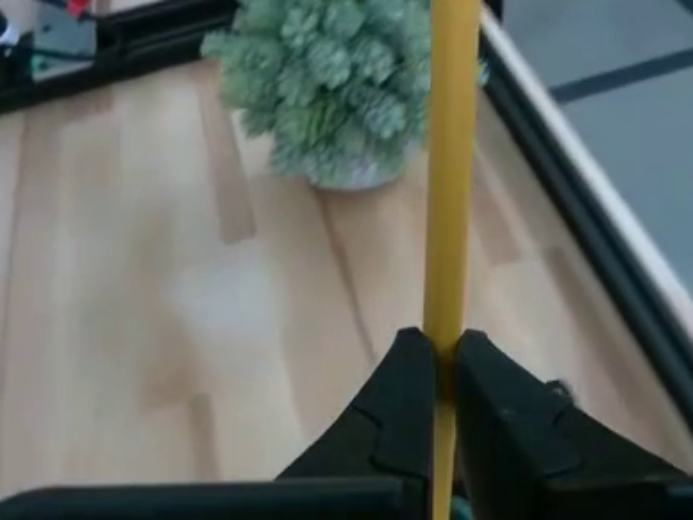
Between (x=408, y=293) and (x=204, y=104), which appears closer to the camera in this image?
(x=408, y=293)

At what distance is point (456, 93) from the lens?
89mm

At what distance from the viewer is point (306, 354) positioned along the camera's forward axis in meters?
0.33

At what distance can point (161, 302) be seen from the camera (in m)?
0.36

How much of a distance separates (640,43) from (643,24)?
0.315ft

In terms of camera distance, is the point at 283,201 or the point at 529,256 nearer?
the point at 529,256

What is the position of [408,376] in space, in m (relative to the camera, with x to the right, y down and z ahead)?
(0.009, 0.017, 0.083)

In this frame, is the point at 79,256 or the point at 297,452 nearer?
the point at 297,452

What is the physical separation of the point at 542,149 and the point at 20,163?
382mm

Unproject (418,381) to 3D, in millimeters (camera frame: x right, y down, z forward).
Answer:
(10, 17, 81)

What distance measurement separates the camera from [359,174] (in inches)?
13.82

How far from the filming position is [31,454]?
1.070 ft

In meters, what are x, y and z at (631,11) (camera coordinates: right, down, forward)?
(0.865, -0.755, 1.674)

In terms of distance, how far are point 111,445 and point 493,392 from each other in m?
0.29

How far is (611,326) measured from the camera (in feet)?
1.00

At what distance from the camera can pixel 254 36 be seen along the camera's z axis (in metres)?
0.31

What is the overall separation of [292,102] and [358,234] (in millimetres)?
104

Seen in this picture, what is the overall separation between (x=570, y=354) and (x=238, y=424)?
180mm

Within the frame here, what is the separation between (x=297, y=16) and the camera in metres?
0.28

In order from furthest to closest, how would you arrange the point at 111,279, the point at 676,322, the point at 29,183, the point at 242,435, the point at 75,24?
the point at 75,24, the point at 29,183, the point at 111,279, the point at 242,435, the point at 676,322

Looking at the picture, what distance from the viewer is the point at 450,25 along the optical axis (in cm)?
8.5

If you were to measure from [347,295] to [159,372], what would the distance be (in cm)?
11.4

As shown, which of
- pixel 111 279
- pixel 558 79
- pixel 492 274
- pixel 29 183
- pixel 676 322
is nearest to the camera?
pixel 676 322
